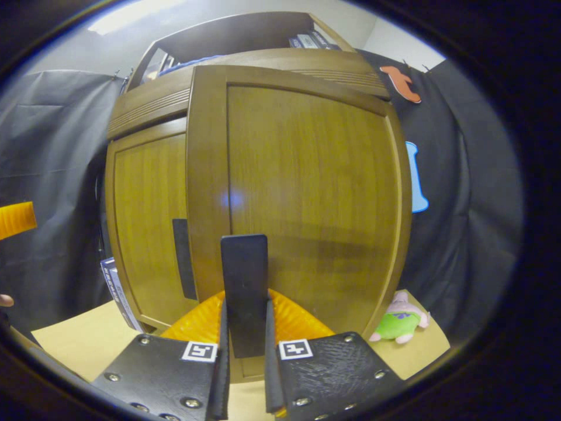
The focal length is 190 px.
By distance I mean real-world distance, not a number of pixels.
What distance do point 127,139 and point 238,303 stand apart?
0.374 m

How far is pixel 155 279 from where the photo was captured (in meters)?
0.270

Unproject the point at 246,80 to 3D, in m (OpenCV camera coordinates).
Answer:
(-0.024, -0.140, 0.136)

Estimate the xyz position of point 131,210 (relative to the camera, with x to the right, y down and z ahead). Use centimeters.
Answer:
(-26.4, -0.1, 25.9)

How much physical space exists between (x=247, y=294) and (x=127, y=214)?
0.302 metres

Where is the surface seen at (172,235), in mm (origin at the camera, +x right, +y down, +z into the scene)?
(-167, 45, 256)

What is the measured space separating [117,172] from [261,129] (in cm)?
31.4

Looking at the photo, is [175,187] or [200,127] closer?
[200,127]

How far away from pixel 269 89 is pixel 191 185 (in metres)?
0.128

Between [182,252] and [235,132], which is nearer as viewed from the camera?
[235,132]

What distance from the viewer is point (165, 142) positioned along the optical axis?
9.62 inches

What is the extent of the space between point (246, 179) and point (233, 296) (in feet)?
0.334

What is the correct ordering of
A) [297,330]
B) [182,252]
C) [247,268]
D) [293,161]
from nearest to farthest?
[297,330], [247,268], [293,161], [182,252]

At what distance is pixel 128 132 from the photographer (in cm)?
24.1

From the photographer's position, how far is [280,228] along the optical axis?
0.161 m

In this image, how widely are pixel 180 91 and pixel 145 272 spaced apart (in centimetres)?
38.6

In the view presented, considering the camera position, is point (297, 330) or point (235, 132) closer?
point (297, 330)

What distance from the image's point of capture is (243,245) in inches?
4.74

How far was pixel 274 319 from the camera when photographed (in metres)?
0.096

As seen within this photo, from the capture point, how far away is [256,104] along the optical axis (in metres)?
0.145

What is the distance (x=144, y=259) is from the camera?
26.7cm

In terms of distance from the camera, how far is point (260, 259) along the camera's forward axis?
122 millimetres

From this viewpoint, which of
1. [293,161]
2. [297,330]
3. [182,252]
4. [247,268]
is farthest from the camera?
[182,252]
